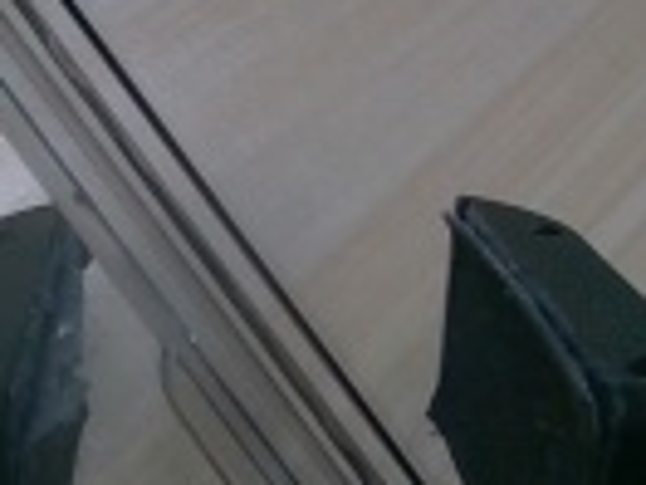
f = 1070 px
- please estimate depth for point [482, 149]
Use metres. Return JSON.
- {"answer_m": 0.154}
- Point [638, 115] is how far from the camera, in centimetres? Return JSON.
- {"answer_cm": 16.7}
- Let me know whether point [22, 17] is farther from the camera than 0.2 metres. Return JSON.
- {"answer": false}
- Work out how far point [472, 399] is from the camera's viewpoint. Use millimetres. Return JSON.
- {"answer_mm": 96}
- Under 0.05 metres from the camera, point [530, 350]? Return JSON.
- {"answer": false}
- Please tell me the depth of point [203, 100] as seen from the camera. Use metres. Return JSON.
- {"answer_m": 0.140}
